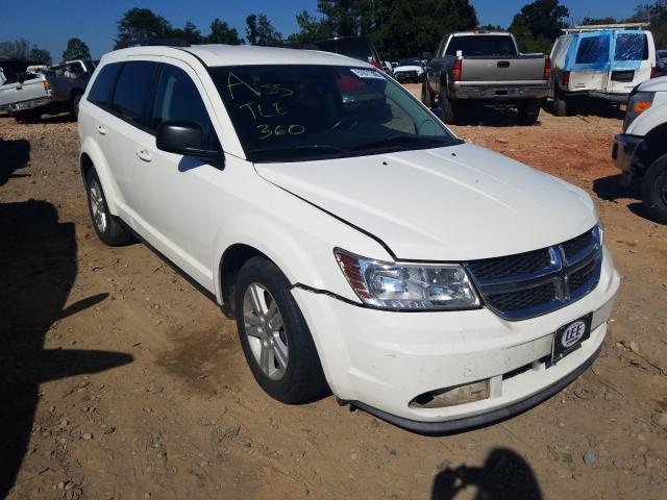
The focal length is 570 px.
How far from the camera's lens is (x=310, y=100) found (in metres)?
3.58

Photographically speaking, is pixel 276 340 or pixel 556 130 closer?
pixel 276 340

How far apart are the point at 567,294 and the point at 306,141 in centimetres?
165

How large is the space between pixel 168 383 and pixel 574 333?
7.12ft

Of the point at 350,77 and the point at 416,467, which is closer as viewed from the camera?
the point at 416,467

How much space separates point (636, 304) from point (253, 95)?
302 cm

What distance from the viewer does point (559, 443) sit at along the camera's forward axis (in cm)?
275

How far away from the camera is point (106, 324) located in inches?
155

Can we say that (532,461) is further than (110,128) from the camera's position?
No

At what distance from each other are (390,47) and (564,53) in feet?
148

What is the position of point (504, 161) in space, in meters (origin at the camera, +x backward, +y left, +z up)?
(-3.50, -1.05, 0.54)

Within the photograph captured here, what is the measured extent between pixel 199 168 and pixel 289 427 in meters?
1.53

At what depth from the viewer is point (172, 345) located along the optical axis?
3652 millimetres

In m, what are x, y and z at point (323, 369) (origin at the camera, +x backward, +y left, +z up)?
(-2.51, 0.04, -0.53)

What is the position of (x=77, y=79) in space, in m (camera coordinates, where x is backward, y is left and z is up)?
(-14.80, 6.64, 4.42)

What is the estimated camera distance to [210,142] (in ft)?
10.7

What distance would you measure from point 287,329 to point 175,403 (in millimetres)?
903

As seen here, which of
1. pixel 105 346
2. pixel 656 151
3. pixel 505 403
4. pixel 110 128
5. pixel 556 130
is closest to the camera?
pixel 505 403

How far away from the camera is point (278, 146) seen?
126 inches

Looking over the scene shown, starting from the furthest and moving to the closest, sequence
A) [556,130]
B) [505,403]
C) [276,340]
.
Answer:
[556,130] → [276,340] → [505,403]

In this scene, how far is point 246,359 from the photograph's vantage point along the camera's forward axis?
3293mm

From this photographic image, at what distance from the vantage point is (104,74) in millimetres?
5105

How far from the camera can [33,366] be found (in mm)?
3412
